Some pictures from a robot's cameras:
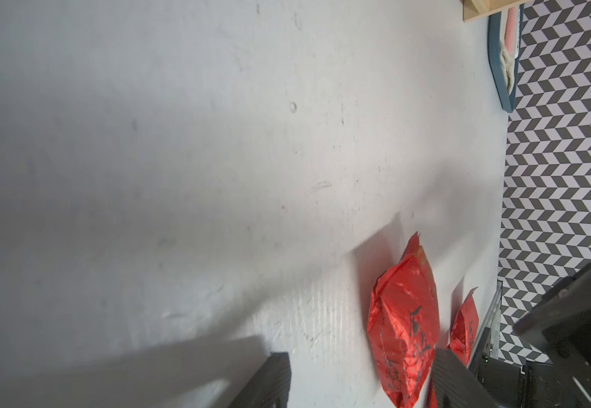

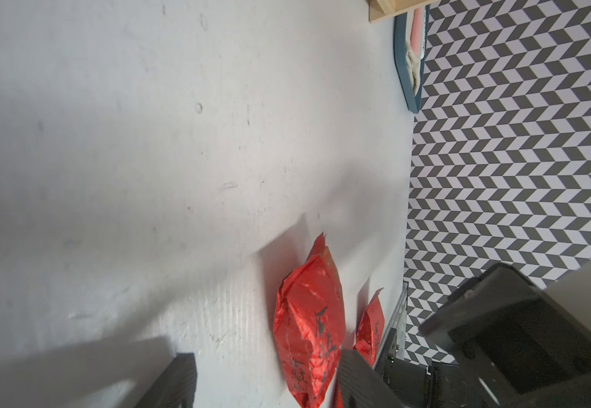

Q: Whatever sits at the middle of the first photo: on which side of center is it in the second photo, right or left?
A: Left
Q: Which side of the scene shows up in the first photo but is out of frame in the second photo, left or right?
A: Left
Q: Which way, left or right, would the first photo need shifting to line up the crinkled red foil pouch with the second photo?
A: Left
